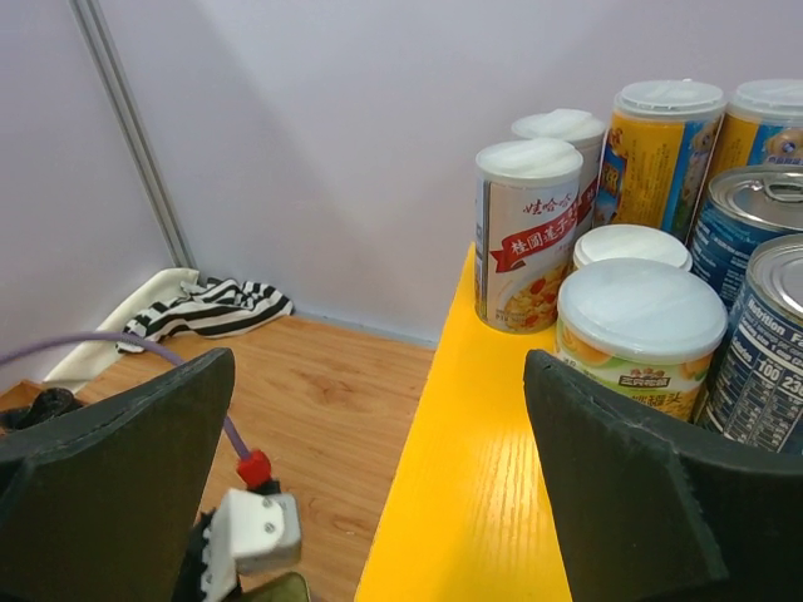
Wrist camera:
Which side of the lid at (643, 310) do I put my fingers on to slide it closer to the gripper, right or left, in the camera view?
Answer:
right
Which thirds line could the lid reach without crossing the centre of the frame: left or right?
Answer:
right
